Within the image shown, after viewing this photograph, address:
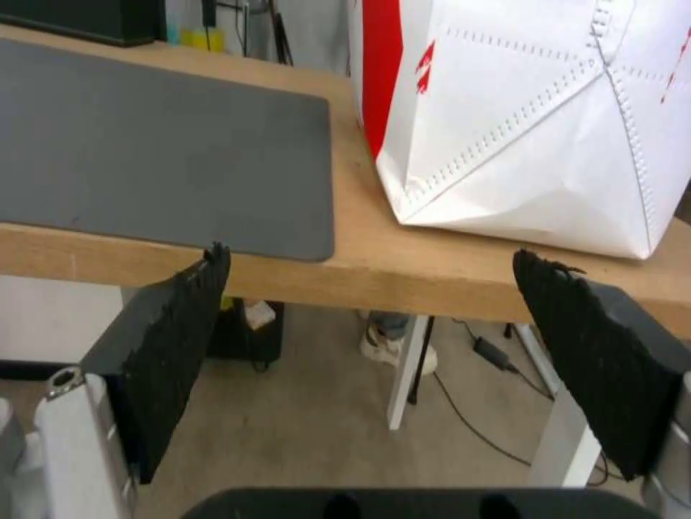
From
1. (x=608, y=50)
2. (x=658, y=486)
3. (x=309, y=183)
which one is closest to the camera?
(x=658, y=486)

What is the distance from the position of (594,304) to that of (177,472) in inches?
39.00

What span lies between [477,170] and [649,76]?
0.298 feet

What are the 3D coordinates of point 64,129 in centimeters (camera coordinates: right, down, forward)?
(-21.8, -7.5, 26.8)

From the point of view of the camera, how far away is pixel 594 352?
9.0cm

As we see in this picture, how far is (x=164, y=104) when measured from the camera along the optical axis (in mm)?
349

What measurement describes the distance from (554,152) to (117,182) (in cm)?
26.3

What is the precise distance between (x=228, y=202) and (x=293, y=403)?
911 mm

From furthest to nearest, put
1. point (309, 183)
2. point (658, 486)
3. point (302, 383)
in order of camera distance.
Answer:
point (302, 383)
point (309, 183)
point (658, 486)

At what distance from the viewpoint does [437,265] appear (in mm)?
193

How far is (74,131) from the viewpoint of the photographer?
0.266 metres

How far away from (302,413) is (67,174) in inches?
35.75

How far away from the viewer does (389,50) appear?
0.223 metres

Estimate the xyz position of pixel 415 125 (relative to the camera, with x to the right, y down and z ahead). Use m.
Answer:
(0.040, -0.058, 0.203)

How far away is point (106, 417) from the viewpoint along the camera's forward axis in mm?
68

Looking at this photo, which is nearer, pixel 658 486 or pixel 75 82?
pixel 658 486

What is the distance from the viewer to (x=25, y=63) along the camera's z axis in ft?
1.173

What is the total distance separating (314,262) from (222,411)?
0.938 meters

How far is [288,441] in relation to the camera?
96.8 centimetres

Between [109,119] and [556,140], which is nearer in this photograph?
[556,140]

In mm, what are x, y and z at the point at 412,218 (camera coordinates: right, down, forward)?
(41, -19, 216)

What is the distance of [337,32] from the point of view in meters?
2.514
